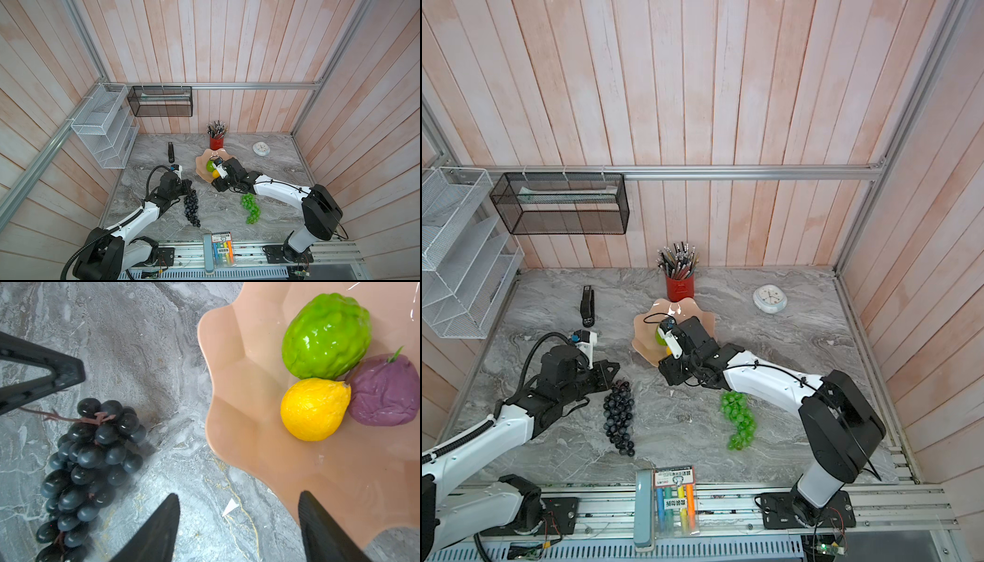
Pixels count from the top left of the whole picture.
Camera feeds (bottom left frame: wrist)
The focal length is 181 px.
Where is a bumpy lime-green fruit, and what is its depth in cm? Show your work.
Pixel: (327, 335)
Opposite edges: (297, 314), (355, 364)
Apparent size = sqrt((355 - 297)^2 + (364 - 314)^2) = 77 px
Real size ≈ 6.2 cm
Depth = focal length * real size / apparent size = 181 * 6.2 / 77 = 14.6 cm
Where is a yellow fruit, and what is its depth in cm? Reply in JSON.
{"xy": [313, 408], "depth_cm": 14.1}
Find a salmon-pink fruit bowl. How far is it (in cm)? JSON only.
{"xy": [243, 380], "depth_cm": 18.0}
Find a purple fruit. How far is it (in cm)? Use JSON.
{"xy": [386, 391], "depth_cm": 13.4}
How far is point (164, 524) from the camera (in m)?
0.071
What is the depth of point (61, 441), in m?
0.179
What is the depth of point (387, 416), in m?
0.139
